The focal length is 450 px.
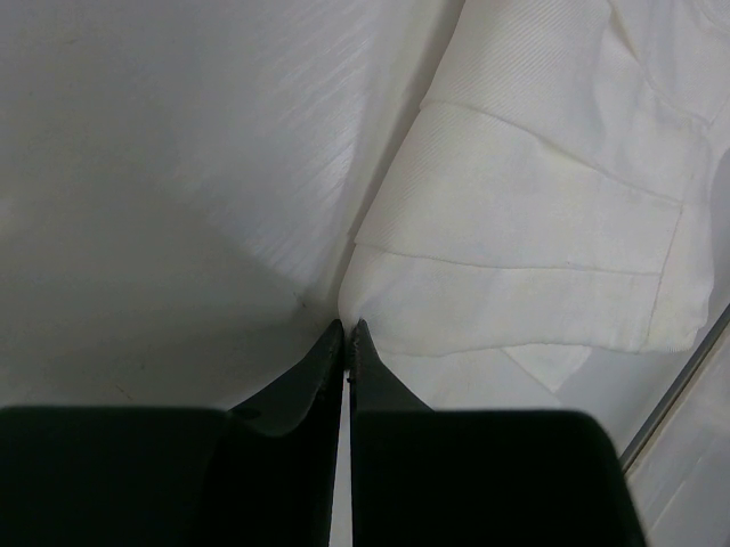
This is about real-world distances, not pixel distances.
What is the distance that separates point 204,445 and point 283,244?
9.3 centimetres

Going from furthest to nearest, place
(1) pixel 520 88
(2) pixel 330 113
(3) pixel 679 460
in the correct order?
(3) pixel 679 460
(1) pixel 520 88
(2) pixel 330 113

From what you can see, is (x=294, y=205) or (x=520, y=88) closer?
(x=294, y=205)

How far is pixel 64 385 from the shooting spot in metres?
0.107

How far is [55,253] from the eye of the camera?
98 millimetres

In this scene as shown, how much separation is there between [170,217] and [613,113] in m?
0.185

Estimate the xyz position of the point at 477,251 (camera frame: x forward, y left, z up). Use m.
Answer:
(0.170, -0.044, 0.009)

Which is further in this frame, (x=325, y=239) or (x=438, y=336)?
(x=438, y=336)

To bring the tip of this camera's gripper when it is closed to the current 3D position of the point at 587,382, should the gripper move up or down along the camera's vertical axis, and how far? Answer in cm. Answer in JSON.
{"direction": "down", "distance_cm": 4.7}

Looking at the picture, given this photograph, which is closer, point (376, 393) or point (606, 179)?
point (376, 393)

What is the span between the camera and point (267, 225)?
0.393 feet

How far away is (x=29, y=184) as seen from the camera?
0.091 meters

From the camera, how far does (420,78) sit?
0.459 ft

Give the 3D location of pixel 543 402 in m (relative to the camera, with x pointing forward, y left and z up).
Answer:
(0.243, -0.099, -0.070)

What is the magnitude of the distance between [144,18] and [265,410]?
83mm

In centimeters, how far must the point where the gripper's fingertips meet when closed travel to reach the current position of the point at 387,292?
1.8

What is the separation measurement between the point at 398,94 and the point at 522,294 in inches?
4.18

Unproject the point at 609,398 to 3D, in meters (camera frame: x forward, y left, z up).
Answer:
(0.284, -0.158, -0.079)

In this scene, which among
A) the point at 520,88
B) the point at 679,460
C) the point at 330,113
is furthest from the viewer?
the point at 679,460

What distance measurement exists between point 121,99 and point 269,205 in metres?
0.040

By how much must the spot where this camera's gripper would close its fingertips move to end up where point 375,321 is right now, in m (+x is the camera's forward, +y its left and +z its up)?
(0.002, -0.011, 0.001)

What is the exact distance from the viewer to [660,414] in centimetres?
34.0

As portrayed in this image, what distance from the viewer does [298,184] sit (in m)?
0.121

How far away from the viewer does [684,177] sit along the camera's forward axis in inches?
9.52

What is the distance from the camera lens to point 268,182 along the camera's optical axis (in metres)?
0.117

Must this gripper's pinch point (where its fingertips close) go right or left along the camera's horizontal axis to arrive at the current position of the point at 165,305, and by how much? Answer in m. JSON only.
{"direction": "left", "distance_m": 0.043}

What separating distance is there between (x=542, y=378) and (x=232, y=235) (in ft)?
0.604
